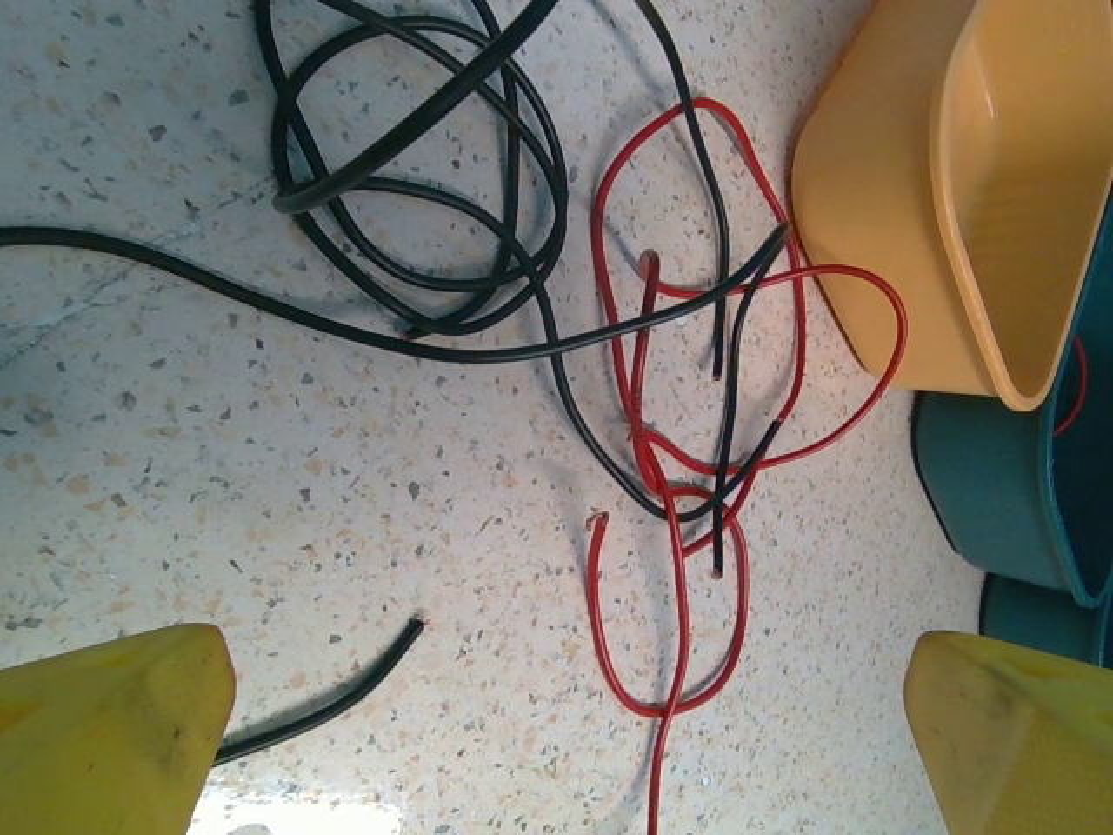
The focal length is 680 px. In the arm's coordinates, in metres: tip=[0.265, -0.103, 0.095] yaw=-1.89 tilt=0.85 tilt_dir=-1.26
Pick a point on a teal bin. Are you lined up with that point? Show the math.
Teal bin: pixel (1021, 496)
Where the gripper would land, going straight down: (319, 559)
Offset right in the picture ≈ 0.312 m
Offset up in the picture ≈ -0.008 m, ignoring height (the point only appears above the landing spot because of the viewpoint)
Picture right, in the arm's axes = (cos(yaw), sin(yaw)) = (cos(-1.89), sin(-1.89)) = (-0.314, -0.949)
Picture up, in the arm's axes = (-sin(yaw), cos(yaw)) = (0.949, -0.314)
Move = offset right × picture right + offset up × picture up = 0.312 × (-0.314, -0.949) + (-0.008) × (0.949, -0.314) = (-0.106, -0.294) m
Goal = tip + move = (0.265, -0.103) + (-0.106, -0.294) = (0.159, -0.397) m
Distance to move = √((-0.106)² + (-0.294)²) = 0.313 m
Lined up (within 0.02 m)? 0.313 ≥ 0.02, so no
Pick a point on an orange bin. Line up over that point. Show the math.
Orange bin: pixel (971, 146)
Where the gripper would land, going straight down: (319, 559)
Offset right in the picture ≈ 0.381 m
Offset up in the picture ≈ 0.186 m
Picture right, in the arm's axes = (cos(yaw), sin(yaw)) = (cos(-1.89), sin(-1.89)) = (-0.314, -0.949)
Picture up, in the arm's axes = (-sin(yaw), cos(yaw)) = (0.949, -0.314)
Move = offset right × picture right + offset up × picture up = 0.381 × (-0.314, -0.949) + 0.186 × (0.949, -0.314) = (0.057, -0.420) m
Goal = tip + move = (0.265, -0.103) + (0.057, -0.420) = (0.322, -0.523) m
Distance to move = √(0.057² + (-0.420)²) = 0.424 m
Lined up already (within 0.02 m)? 0.424 ≥ 0.02, so no
